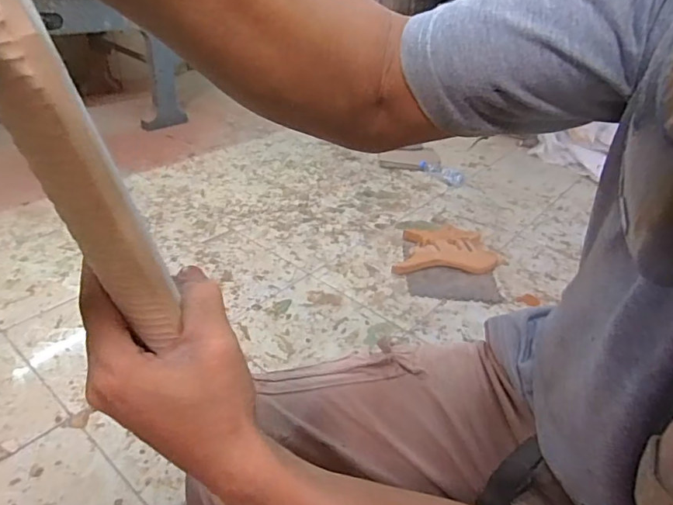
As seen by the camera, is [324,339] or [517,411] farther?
[324,339]

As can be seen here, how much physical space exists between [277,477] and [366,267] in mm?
1434

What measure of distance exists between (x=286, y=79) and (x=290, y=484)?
0.732ft

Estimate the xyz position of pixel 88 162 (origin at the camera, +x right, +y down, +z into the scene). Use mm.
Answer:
(-103, -37, 202)

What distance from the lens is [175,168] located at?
2.181 metres

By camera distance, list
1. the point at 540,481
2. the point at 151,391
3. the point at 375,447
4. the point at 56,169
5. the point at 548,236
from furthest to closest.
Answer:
the point at 548,236, the point at 375,447, the point at 540,481, the point at 151,391, the point at 56,169

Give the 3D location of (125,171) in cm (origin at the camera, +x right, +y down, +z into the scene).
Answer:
(-90.1, -34.4, 208.1)

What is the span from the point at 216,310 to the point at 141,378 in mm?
51

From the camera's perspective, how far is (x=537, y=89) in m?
0.259

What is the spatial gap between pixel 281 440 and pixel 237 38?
0.435m

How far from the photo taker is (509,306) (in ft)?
5.152

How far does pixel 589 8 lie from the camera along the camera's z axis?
23.1 centimetres

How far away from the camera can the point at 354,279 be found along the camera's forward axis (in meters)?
1.636

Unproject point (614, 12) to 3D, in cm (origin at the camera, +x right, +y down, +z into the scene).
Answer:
(12.7, -11.0, 22.5)

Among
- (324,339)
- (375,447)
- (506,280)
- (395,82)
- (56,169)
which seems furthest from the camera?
(506,280)

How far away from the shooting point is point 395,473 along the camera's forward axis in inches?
20.07

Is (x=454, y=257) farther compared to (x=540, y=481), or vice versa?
(x=454, y=257)

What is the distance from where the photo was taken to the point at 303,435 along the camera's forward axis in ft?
1.777

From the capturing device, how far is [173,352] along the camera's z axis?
0.269m

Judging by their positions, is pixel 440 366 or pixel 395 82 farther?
pixel 440 366

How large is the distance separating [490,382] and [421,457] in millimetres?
106

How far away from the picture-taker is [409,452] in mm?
514

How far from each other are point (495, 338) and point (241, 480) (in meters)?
0.355
